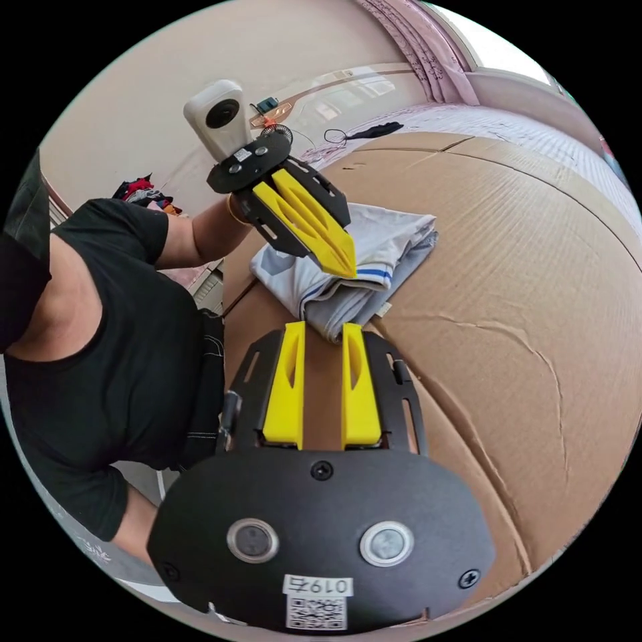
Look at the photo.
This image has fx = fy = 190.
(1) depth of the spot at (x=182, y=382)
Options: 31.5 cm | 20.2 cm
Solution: 31.5 cm
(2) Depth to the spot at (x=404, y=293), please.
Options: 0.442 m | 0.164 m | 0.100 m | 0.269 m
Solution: 0.269 m
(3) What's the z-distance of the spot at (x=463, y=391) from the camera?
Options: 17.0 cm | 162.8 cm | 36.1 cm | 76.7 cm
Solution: 17.0 cm
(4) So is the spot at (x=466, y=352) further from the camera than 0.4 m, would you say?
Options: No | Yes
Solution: No
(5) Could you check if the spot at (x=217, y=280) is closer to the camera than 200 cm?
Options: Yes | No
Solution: Yes
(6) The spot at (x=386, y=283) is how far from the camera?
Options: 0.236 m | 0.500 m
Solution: 0.236 m
